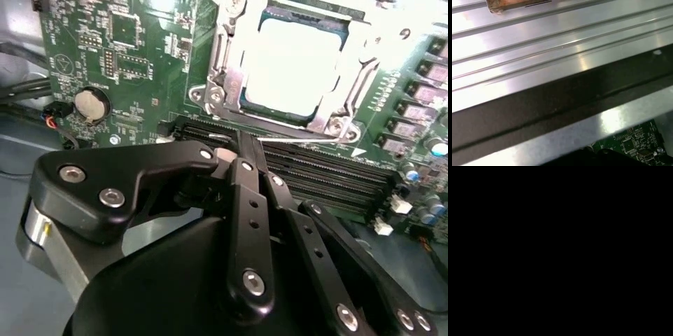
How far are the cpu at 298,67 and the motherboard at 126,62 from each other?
A straight line from the cpu at 298,67 to the motherboard at 126,62 would be 9.9 cm long.

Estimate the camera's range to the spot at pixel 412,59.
The spot at pixel 412,59 has a depth from the camera of 13.7 cm.

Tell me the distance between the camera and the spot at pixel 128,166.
In this image, the depth of the spot at pixel 128,166 is roughly 8.8 cm.

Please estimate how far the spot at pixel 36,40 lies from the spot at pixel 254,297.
A string stretched from the spot at pixel 36,40 to the spot at pixel 254,297 would measure 21.0 cm.

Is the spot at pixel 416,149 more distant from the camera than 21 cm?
no

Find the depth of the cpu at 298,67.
Along the camera's viewing axis, the cpu at 298,67 is 14.0 cm out.

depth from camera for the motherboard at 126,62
In camera coordinates, the motherboard at 126,62 has a depth of 16.3 cm.

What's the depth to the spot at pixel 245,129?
The distance between the lens and the spot at pixel 245,129 is 17.2 cm.

